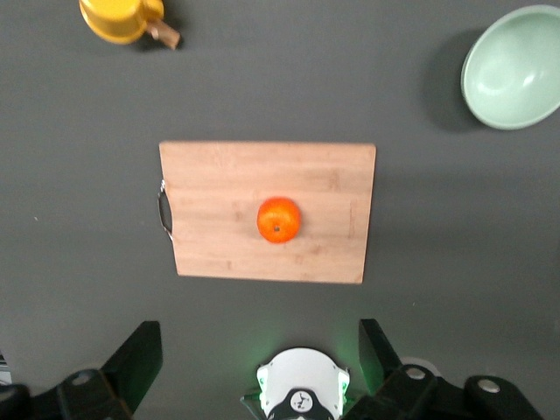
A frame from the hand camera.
**In a smallest-to-largest lineup, would putting the wooden board seen at (219, 181) before the orange seen at (278, 218) be a mistake?
(A) yes
(B) no**
(A)

**If the wooden board seen at (219, 181) were laid flat and centered on top of the orange seen at (278, 218), would it overhang the edges?
(A) no
(B) yes**
(B)

